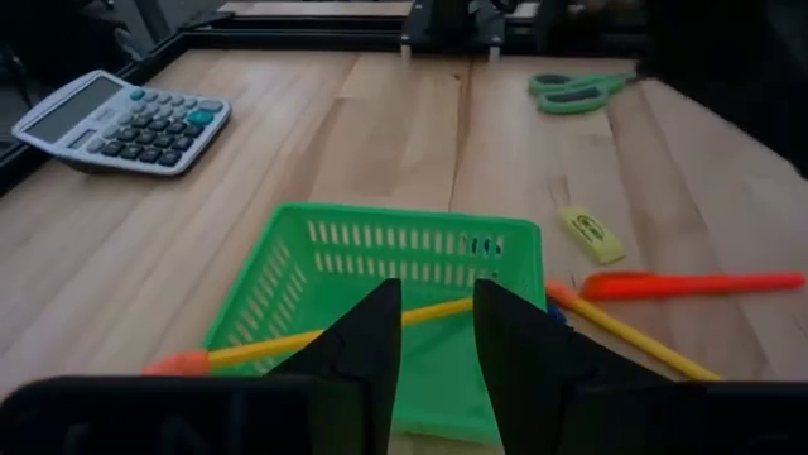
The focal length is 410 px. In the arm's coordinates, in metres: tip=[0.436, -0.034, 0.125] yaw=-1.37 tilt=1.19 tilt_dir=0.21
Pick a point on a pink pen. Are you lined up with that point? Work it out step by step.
Pink pen: pixel (688, 285)
Going straight down, the gripper lands at: (439, 425)
Gap right in the image ≈ 0.157 m
Gap up in the image ≈ 0.093 m
Image right, in the arm's axes = (cos(yaw), sin(yaw)) = (cos(-1.37), sin(-1.37)) = (0.199, -0.980)
Image up, in the arm's axes = (-sin(yaw), cos(yaw)) = (0.980, 0.199)
Move = gap right × image right + gap up × image up = 0.157 × (0.199, -0.980) + 0.093 × (0.980, 0.199) = (0.122, -0.135) m
Goal = tip + move = (0.436, -0.034) + (0.122, -0.135) = (0.558, -0.169) m
Distance to move = √(0.122² + (-0.135)²) = 0.182 m
Lined up (within 0.02 m)? 0.182 ≥ 0.02, so no
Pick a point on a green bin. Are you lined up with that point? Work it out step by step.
Green bin: pixel (344, 293)
Going straight down, the gripper lands at: (439, 425)
Gap right in the image ≈ -0.054 m
Gap up in the image ≈ 0.099 m
Image right, in the arm's axes = (cos(yaw), sin(yaw)) = (cos(-1.37), sin(-1.37)) = (0.199, -0.980)
Image up, in the arm's axes = (-sin(yaw), cos(yaw)) = (0.980, 0.199)
Move = gap right × image right + gap up × image up = -0.054 × (0.199, -0.980) + 0.099 × (0.980, 0.199) = (0.086, 0.073) m
Goal = tip + move = (0.436, -0.034) + (0.086, 0.073) = (0.522, 0.039) m
Distance to move = √(0.086² + 0.073²) = 0.113 m
Lined up (within 0.02 m)? 0.113 ≥ 0.02, so no
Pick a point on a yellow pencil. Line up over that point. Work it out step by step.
Yellow pencil: pixel (265, 349)
Going straight down, the gripper lands at: (439, 425)
Gap right in the image ≈ -0.075 m
Gap up in the image ≈ 0.031 m
Image right, in the arm's axes = (cos(yaw), sin(yaw)) = (cos(-1.37), sin(-1.37)) = (0.199, -0.980)
Image up, in the arm's axes = (-sin(yaw), cos(yaw)) = (0.980, 0.199)
Move = gap right × image right + gap up × image up = -0.075 × (0.199, -0.980) + 0.031 × (0.980, 0.199) = (0.015, 0.080) m
Goal = tip + move = (0.436, -0.034) + (0.015, 0.080) = (0.451, 0.046) m
Distance to move = √(0.015² + 0.080²) = 0.081 m
Lined up before moving (within 0.02 m)? 0.081 ≥ 0.02, so no
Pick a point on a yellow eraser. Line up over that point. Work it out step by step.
Yellow eraser: pixel (591, 234)
Going straight down, the gripper lands at: (439, 425)
Gap right in the image ≈ 0.113 m
Gap up in the image ≈ 0.138 m
Image right, in the arm's axes = (cos(yaw), sin(yaw)) = (cos(-1.37), sin(-1.37)) = (0.199, -0.980)
Image up, in the arm's axes = (-sin(yaw), cos(yaw)) = (0.980, 0.199)
Move = gap right × image right + gap up × image up = 0.113 × (0.199, -0.980) + 0.138 × (0.980, 0.199) = (0.158, -0.083) m
Goal = tip + move = (0.436, -0.034) + (0.158, -0.083) = (0.594, -0.117) m
Distance to move = √(0.158² + (-0.083)²) = 0.178 m
Lined up before moving (within 0.02 m)? 0.178 ≥ 0.02, so no
